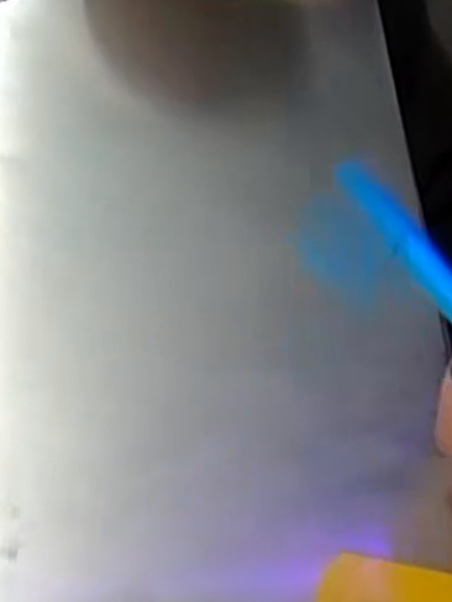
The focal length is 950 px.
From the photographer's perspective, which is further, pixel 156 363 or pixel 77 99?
pixel 77 99

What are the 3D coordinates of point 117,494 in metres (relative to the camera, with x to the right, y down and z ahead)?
(-0.040, 0.072, 0.369)

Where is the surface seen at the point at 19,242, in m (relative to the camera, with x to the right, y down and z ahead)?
(-0.089, -0.026, 0.418)

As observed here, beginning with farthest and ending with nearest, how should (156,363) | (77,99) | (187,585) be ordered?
(77,99) > (156,363) > (187,585)

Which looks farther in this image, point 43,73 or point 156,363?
point 43,73

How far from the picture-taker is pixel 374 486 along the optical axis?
365 millimetres

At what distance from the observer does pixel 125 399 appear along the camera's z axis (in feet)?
1.263

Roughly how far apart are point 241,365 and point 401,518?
3.38 inches

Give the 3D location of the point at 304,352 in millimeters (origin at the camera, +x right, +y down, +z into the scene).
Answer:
(32, 20, 391)

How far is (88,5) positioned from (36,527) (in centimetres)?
31.3

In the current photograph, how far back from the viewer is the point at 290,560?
1.167 feet

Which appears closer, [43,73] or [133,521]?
[133,521]

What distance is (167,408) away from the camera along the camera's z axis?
38.3 centimetres

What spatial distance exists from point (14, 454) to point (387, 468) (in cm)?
14.3

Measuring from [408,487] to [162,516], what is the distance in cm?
9.3

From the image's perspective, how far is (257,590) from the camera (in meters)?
0.351

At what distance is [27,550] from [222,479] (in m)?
0.075

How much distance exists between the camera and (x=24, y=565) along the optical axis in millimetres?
358

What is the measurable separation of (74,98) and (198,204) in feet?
0.293

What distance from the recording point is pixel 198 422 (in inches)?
14.99

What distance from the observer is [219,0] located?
559 mm

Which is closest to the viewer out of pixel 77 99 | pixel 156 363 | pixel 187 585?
pixel 187 585

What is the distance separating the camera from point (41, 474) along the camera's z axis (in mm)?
374
